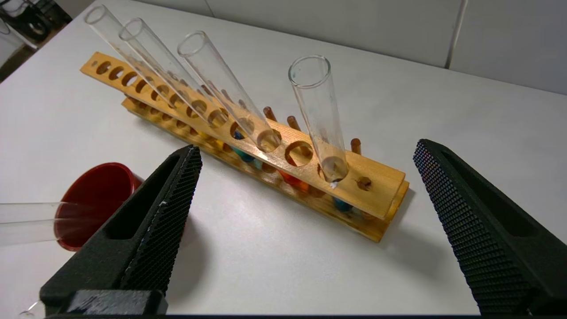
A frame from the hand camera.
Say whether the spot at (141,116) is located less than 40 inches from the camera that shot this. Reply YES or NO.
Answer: YES
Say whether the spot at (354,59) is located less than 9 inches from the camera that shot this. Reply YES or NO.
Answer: NO
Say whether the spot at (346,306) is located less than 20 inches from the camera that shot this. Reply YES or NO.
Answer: YES
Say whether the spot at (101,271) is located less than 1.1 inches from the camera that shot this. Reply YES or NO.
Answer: NO
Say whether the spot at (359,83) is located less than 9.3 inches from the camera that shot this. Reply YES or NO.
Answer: NO
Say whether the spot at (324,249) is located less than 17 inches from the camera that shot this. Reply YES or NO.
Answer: YES
